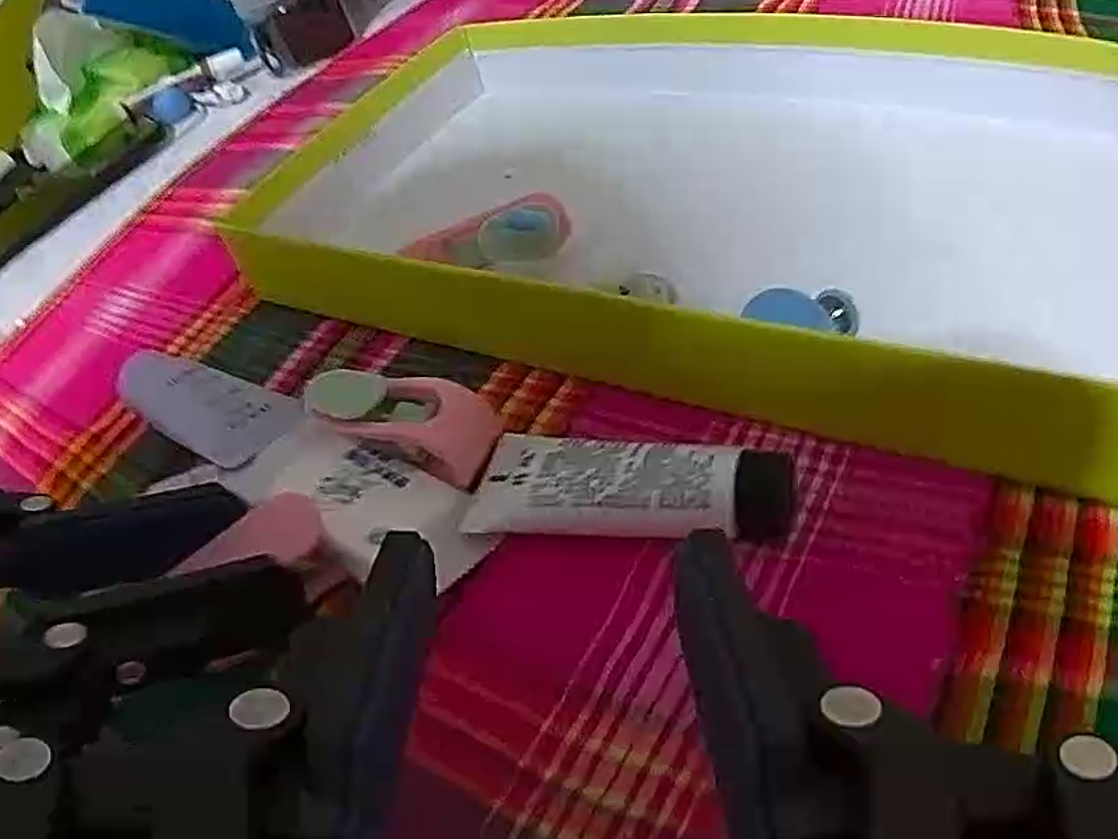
Q: What's the depth of the white tube at pixel (633,486) in this frame?
a: 0.252 m
b: 0.161 m
A: b
Q: narrower than 0.04 m, the white tube at pixel (633,486)?
a: Yes
b: No
A: a
